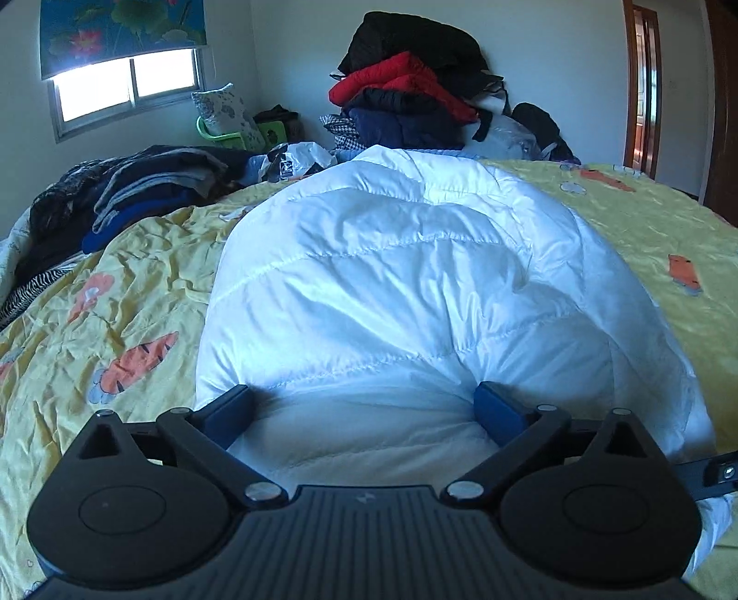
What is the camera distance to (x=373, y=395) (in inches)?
4.87

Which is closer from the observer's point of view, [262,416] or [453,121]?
[262,416]

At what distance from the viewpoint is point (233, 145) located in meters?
1.734

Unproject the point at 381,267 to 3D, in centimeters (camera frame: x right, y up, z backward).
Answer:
(0.7, 1.6, -14.4)

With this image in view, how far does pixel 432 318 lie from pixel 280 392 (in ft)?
0.214

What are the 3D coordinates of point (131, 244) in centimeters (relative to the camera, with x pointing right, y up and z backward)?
(-34.1, 9.1, -41.6)

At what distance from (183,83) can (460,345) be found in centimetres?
249.9

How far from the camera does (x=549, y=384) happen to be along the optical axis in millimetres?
116

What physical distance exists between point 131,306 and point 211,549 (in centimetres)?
35.2

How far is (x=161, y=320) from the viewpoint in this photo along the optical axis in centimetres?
29.4

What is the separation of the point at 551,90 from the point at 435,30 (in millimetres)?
761

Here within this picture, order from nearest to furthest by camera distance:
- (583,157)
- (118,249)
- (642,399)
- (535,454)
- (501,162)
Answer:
(535,454)
(642,399)
(118,249)
(501,162)
(583,157)

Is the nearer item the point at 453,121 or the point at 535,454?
the point at 535,454

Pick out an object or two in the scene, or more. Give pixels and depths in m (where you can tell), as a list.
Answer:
- white puffy quilted jacket (397, 296): 0.137 m
- window (129, 88)
- yellow bedspread (92, 296): 0.336 m
- wooden door (646, 83)

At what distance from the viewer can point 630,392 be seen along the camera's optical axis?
108 millimetres

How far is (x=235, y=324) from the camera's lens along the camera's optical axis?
144 millimetres

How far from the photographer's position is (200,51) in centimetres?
168.5

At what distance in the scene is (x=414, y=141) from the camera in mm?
1360
